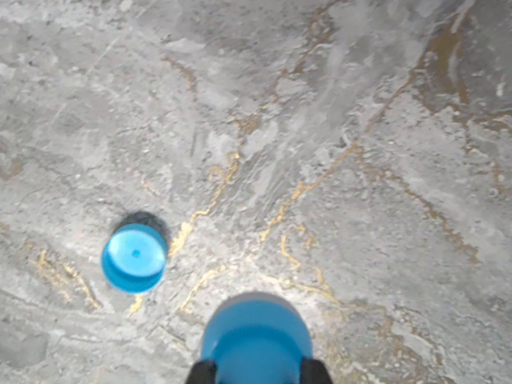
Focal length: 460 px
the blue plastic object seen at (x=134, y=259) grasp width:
2.5 centimetres
